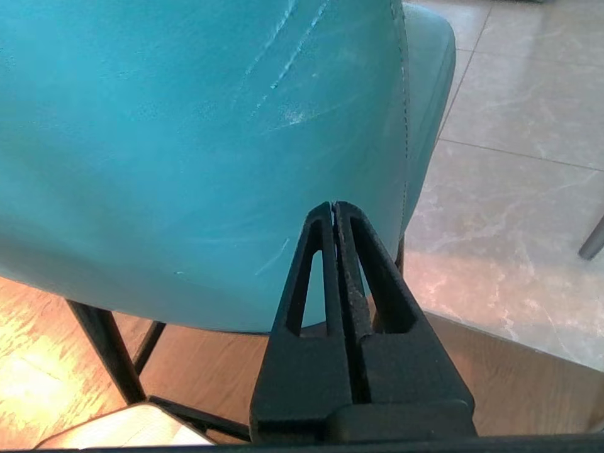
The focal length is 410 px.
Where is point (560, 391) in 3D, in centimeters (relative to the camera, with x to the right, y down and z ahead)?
(48.1, 30.6, 73.7)

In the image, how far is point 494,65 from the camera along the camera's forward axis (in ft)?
4.959

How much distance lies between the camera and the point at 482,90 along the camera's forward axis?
140.3 cm

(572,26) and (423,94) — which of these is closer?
(423,94)

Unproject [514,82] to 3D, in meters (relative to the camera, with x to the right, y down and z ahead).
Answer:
(0.759, -0.515, 1.424)

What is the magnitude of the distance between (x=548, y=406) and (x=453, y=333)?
0.662 feet

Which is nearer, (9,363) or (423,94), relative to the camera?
(423,94)

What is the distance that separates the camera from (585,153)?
1.155 m

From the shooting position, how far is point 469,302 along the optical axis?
87.1 cm

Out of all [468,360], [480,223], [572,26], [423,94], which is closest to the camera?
[423,94]

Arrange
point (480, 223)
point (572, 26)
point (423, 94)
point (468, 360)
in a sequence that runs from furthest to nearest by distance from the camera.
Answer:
1. point (572, 26)
2. point (480, 223)
3. point (468, 360)
4. point (423, 94)

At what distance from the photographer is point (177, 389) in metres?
0.802

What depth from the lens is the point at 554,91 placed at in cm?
137.0

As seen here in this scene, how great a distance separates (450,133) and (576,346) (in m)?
0.709

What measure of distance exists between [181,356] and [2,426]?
0.371 meters

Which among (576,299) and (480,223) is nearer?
(576,299)

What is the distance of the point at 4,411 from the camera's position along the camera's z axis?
80.7 cm

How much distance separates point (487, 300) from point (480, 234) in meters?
0.188

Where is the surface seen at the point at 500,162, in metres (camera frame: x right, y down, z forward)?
(0.574, -0.184, 1.155)

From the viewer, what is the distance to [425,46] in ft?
1.251

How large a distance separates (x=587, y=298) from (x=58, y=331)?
3.860 feet

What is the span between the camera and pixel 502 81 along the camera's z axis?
4.711ft

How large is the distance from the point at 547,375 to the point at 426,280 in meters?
0.292
